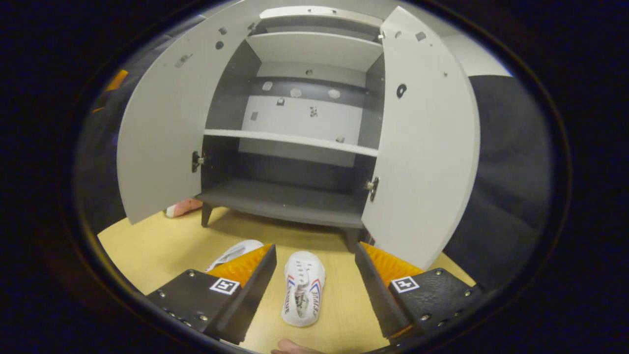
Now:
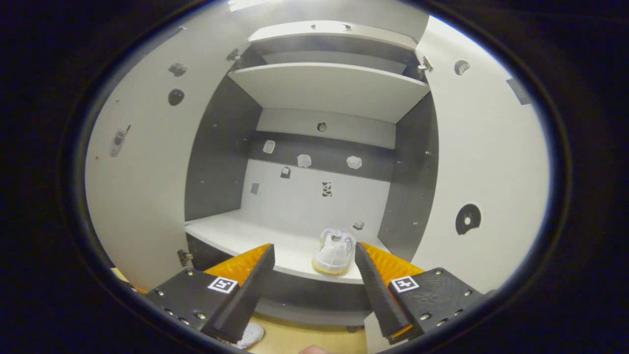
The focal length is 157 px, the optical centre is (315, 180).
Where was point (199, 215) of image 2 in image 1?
[214, 127]
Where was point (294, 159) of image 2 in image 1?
[288, 92]
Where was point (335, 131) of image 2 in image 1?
[320, 75]
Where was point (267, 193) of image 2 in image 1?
[264, 118]
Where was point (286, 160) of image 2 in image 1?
[281, 93]
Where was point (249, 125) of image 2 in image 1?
[252, 73]
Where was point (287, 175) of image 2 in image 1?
[281, 103]
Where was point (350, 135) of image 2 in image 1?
[330, 77]
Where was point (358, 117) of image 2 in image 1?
[336, 66]
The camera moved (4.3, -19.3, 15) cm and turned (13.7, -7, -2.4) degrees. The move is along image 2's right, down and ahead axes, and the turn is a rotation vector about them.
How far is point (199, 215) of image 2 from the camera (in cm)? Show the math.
Match in image 1: (214, 127)
Lens distortion: too large to triangulate
Depth ≈ 32.1 cm
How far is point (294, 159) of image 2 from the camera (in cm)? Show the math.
Match in image 1: (288, 92)
Lens distortion: too large to triangulate
Depth ≈ 50.8 cm
